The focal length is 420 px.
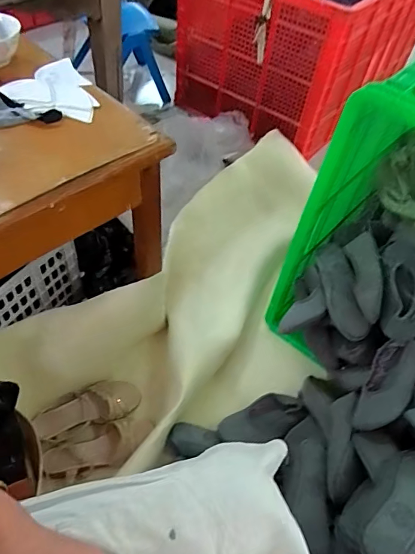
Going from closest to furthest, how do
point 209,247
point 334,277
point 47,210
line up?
point 47,210 < point 334,277 < point 209,247

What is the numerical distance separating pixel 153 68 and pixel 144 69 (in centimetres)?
5.7

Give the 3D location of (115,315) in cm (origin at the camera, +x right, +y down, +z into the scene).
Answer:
(-21.4, 9.0, 96.0)

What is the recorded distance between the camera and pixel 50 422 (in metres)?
0.91

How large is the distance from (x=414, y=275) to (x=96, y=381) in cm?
72.7

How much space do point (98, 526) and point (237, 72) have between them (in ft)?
4.98

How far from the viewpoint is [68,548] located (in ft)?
1.10

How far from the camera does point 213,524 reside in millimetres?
464

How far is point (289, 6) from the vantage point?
131.7 centimetres

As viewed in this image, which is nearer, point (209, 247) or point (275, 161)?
point (209, 247)

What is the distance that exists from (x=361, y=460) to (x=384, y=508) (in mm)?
104

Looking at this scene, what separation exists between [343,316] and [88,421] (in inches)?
23.78

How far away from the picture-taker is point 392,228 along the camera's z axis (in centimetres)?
103.9

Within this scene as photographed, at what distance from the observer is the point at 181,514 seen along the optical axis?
463 mm

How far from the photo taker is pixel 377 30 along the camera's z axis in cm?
146.9

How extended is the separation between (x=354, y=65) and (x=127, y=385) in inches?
48.68

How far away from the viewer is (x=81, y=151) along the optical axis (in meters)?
0.65

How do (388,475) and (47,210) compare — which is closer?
(47,210)

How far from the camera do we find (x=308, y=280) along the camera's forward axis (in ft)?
3.35

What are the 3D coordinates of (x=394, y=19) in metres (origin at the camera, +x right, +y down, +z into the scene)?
(0.641, -0.882, 1.539)

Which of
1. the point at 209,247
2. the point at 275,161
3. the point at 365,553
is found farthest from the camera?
the point at 275,161

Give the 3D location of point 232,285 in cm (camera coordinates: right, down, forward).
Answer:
(6.7, 2.8, 122.7)

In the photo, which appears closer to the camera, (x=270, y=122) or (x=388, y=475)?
(x=388, y=475)
